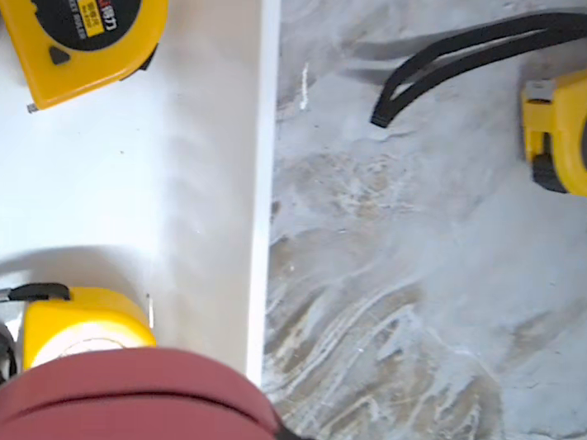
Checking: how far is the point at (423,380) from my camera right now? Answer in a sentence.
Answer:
The z-distance from the camera to the point at (423,380) is 13.0 inches.
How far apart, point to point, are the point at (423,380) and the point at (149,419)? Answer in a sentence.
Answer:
Measured in 3D, the distance from the point at (423,380) to the point at (149,419) is 10.6 inches.
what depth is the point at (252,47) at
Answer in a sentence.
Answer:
The image puts the point at (252,47) at a depth of 6.4 inches.
